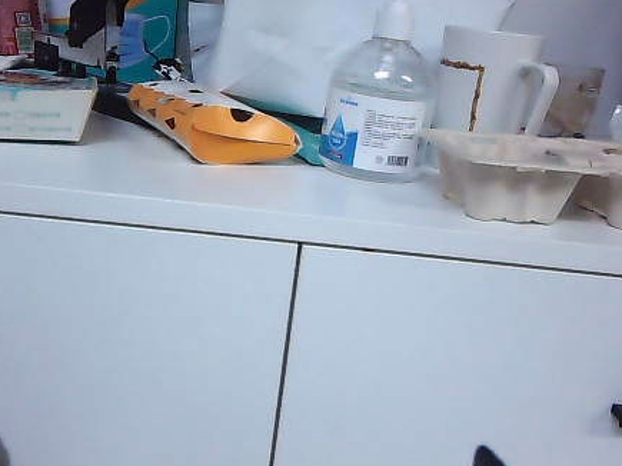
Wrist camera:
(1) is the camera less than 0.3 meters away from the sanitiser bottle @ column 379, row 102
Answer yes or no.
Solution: No
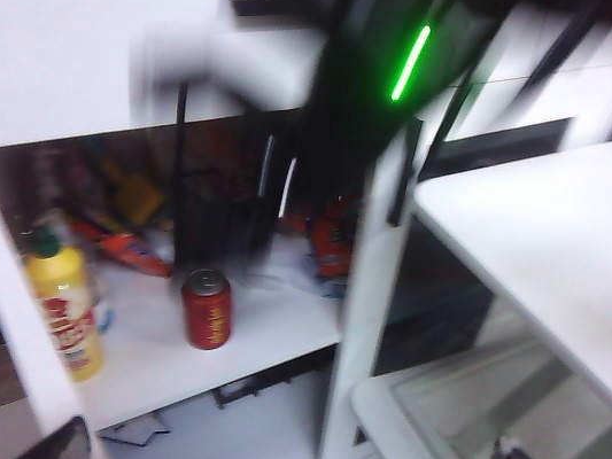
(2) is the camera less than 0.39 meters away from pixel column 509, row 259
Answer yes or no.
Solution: No
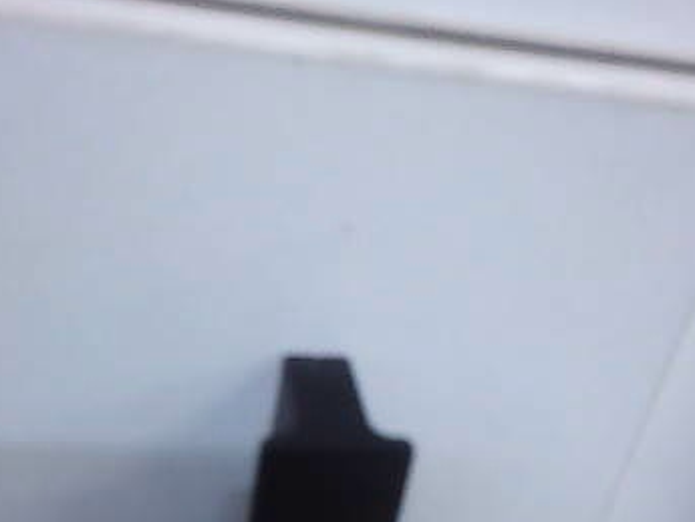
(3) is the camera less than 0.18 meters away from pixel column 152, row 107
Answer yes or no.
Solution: Yes
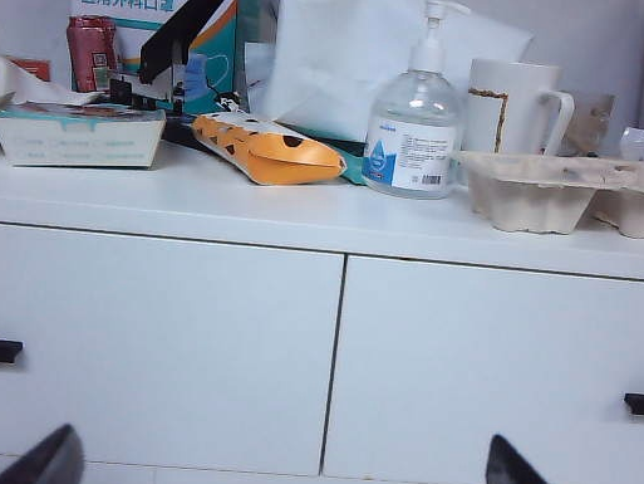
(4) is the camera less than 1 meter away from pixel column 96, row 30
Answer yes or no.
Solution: Yes
